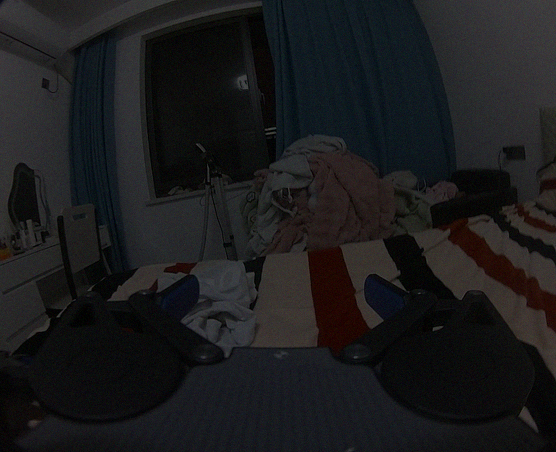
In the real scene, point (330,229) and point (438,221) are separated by 0.54 m, point to point.
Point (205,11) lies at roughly 1.55 m from the camera.
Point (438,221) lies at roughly 1.08 m from the camera.
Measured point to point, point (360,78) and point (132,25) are 1.99 m apart.
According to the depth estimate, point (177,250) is 1.78 m from the camera.
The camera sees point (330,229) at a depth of 1.11 m.
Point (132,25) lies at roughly 1.50 m from the camera.
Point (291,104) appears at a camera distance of 1.64 m.
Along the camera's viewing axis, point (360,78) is 1.63 m out.
